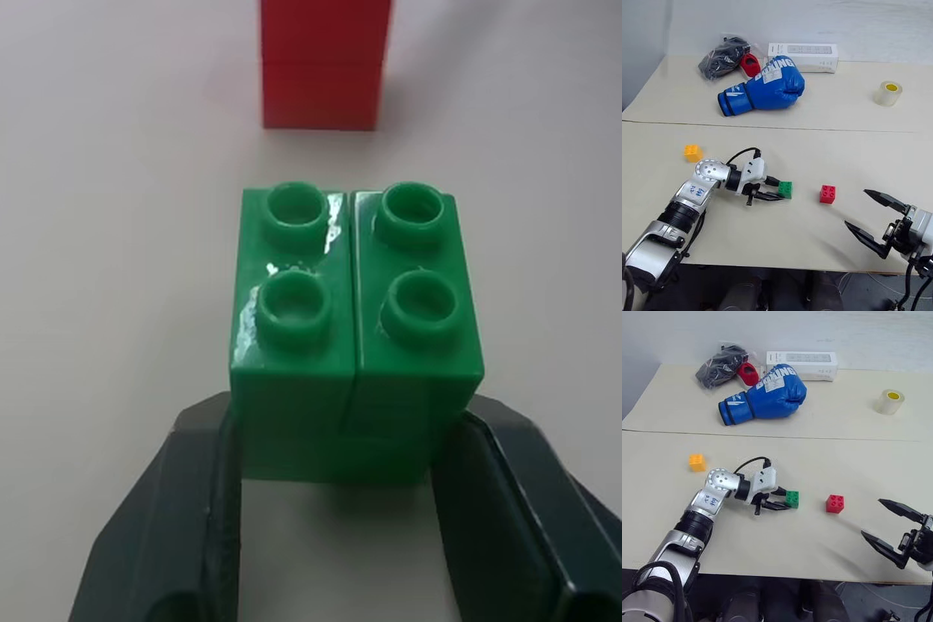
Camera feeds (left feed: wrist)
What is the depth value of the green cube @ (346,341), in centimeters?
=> Close to 7.9 cm.
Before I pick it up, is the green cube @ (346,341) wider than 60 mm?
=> No
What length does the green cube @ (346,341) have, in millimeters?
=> It measures roughly 46 mm.
